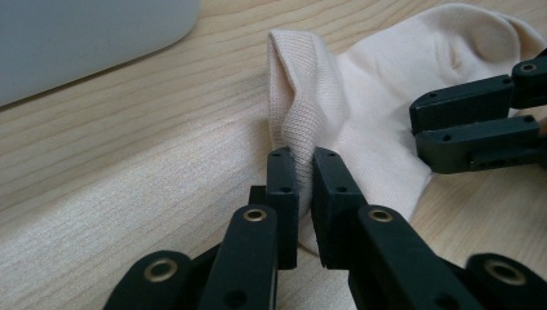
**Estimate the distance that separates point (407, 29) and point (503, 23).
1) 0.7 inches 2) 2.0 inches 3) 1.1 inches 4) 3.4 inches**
2) 2.0 inches

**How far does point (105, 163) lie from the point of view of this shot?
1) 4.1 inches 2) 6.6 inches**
1) 4.1 inches

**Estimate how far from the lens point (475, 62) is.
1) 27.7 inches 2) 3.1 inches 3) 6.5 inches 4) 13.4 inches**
3) 6.5 inches

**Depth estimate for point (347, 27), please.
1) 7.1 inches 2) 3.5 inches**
1) 7.1 inches

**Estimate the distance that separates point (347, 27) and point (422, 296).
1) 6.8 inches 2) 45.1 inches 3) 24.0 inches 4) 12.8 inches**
1) 6.8 inches

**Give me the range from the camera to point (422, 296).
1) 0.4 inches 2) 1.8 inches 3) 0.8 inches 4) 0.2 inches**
2) 1.8 inches

